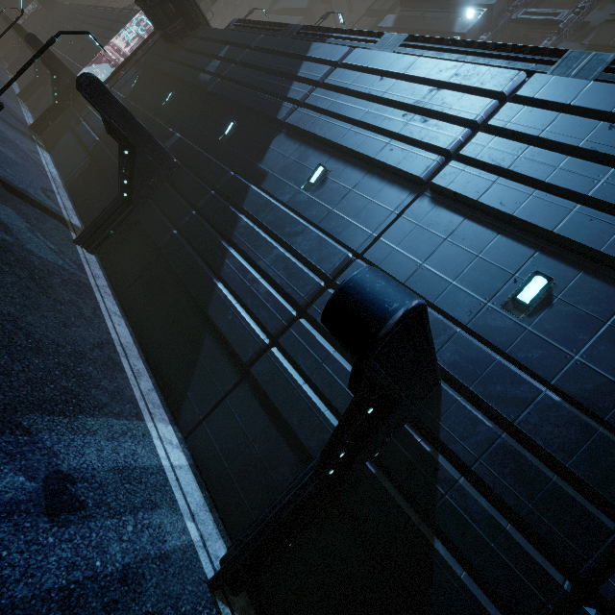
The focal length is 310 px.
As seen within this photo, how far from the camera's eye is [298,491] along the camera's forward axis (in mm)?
4879

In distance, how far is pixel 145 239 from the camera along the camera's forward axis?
11383mm

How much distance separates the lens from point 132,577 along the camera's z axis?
415cm

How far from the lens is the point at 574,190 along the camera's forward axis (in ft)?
18.8

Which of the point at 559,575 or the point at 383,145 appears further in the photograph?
the point at 383,145

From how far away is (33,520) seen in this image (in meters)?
3.81

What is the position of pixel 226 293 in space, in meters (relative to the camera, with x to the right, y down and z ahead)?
(-2.20, -0.38, 8.33)

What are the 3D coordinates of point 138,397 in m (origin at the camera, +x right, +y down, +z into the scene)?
(-3.99, 2.13, 7.27)

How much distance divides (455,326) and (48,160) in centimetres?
2407

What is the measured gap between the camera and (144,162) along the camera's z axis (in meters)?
11.3

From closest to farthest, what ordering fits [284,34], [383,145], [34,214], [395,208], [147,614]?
[147,614] → [395,208] → [383,145] → [34,214] → [284,34]

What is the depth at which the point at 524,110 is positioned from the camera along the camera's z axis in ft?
22.4

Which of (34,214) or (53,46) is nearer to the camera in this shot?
(34,214)

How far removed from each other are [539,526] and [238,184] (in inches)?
418

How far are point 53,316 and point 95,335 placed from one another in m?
1.00

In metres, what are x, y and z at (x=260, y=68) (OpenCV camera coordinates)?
(-1.94, -9.93, 12.78)

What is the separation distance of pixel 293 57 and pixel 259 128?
361 centimetres

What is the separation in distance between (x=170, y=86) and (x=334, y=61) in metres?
10.6

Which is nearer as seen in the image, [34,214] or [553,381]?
[553,381]

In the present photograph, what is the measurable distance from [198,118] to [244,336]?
11.4 meters

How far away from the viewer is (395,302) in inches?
94.2

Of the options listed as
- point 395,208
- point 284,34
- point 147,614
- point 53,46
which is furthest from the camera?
point 53,46

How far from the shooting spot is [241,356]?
7.27 metres
